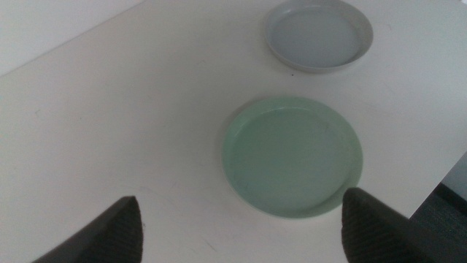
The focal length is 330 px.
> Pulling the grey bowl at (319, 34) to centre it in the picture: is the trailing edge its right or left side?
Right
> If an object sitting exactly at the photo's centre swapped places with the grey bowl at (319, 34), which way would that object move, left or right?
Right
